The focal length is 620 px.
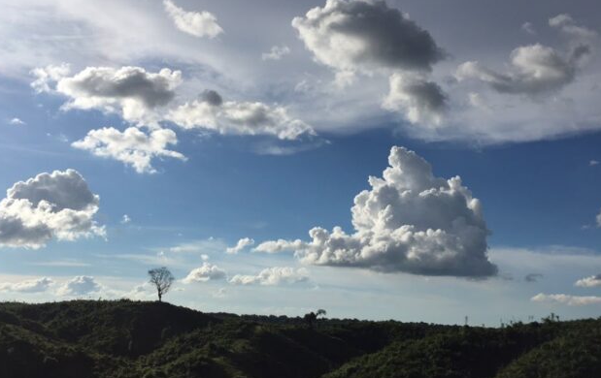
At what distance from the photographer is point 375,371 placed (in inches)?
2698

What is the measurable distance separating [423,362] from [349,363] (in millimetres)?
11237

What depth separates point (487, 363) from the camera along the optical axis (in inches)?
2742

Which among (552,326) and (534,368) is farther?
(552,326)

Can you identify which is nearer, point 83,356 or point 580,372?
point 580,372

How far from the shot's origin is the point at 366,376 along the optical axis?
2656 inches

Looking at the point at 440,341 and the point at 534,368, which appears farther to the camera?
the point at 440,341

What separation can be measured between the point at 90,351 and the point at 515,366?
49.1 meters

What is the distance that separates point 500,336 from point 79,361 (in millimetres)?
48839

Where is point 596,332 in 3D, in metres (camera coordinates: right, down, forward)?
(31.18, 15.17, 65.51)

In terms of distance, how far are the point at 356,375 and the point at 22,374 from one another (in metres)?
35.0

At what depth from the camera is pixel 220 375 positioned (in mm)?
78779

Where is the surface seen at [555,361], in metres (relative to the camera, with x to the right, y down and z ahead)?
(24.94, 16.82, 60.73)

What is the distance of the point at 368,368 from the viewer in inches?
2789

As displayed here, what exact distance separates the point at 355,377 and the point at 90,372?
28.7 m

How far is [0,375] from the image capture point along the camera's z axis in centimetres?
6153

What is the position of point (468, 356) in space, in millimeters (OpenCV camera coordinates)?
(19036, 18971, 70449)

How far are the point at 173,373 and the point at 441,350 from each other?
3024 cm

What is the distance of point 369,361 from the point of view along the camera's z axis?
7422cm

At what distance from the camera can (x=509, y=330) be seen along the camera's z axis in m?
75.9

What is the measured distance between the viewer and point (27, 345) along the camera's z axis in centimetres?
6785
